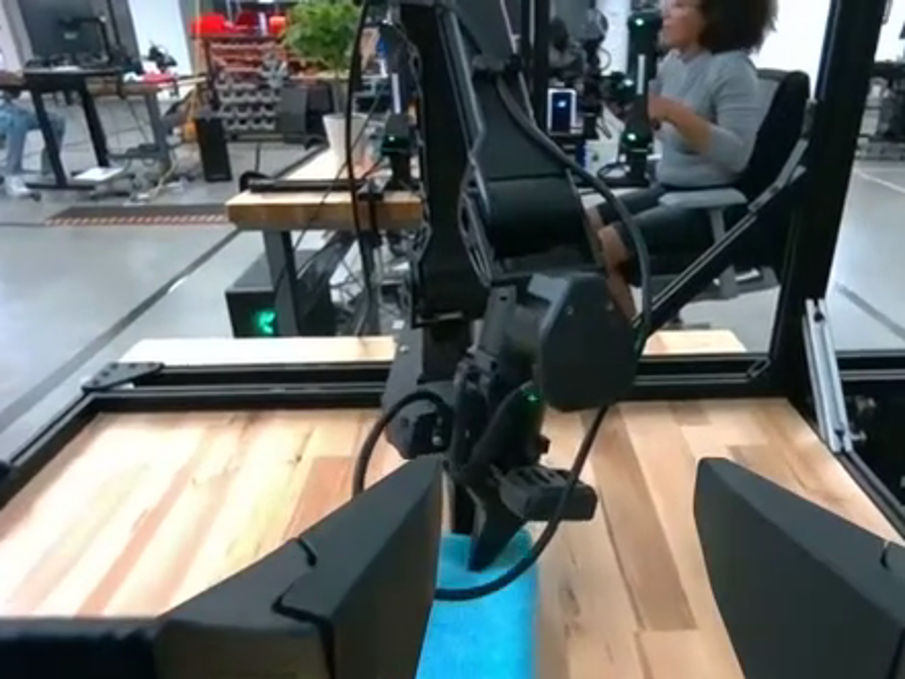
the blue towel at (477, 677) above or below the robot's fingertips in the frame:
Below
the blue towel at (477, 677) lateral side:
Left
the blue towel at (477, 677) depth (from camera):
15 inches
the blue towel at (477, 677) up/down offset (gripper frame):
10 inches down
